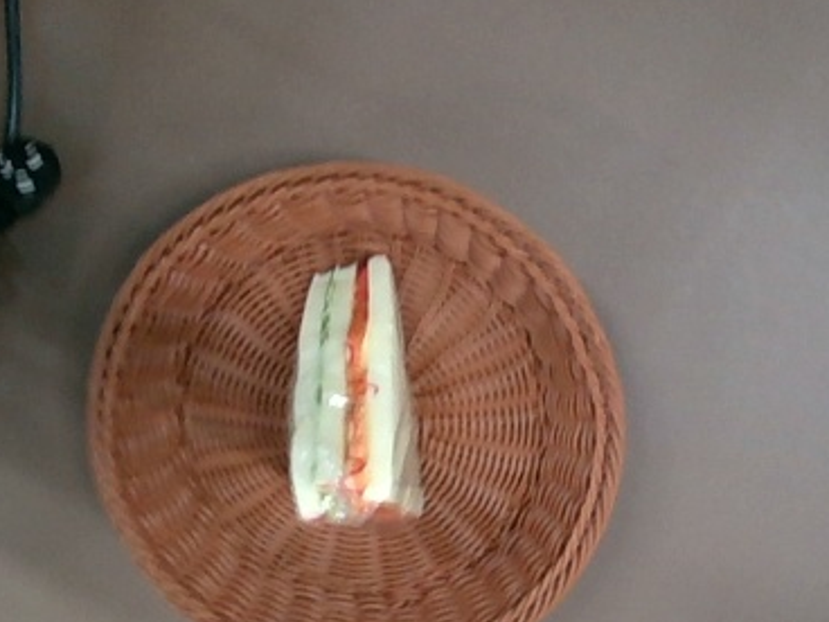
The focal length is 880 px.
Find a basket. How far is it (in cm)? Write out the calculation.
Pixel: (158, 521)
Opposite edges: (88, 422), (622, 422)
Size in the image = 622 - 88 = 534 px
Physical size ~ 29.2 cm
Depth = focal length * physical size / size in the image = 880 * 29.2 / 534 = 48.1 cm
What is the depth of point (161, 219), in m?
0.51
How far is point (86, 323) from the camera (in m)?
0.53
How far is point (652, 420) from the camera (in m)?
0.52
